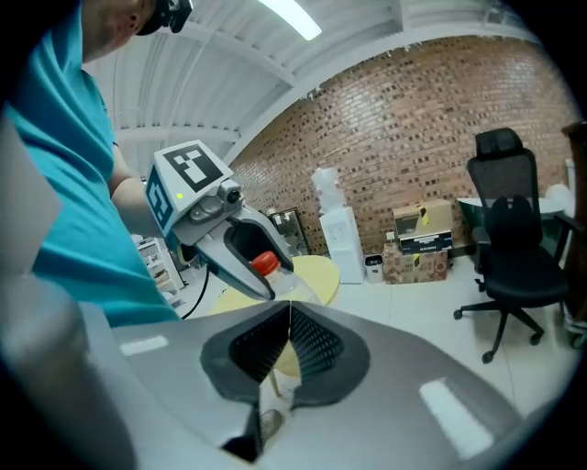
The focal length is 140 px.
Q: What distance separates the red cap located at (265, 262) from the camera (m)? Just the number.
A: 0.145
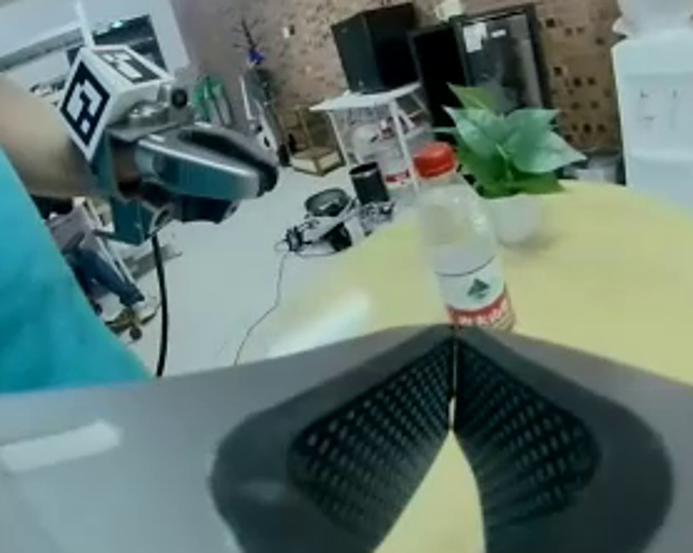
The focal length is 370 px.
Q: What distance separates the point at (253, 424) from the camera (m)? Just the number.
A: 0.077
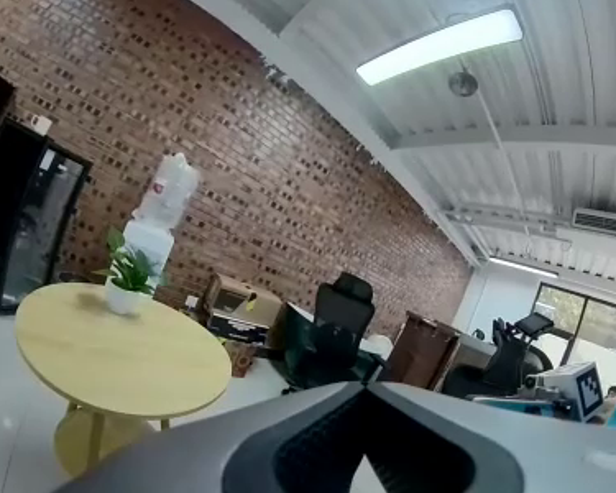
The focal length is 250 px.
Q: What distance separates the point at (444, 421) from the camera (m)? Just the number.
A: 0.059
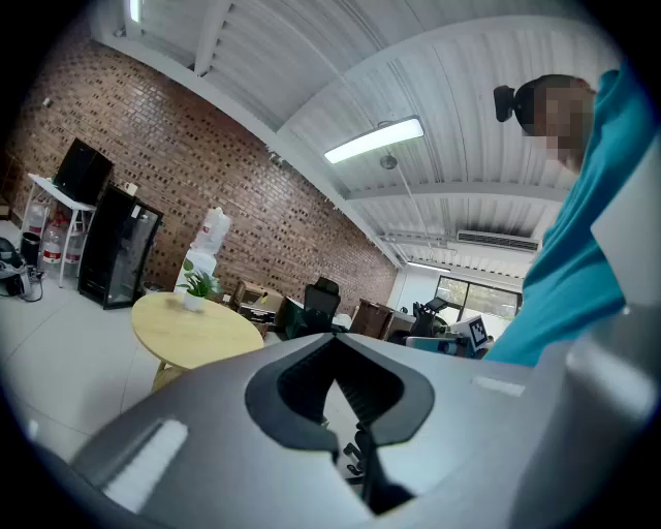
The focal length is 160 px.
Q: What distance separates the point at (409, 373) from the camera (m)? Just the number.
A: 0.057
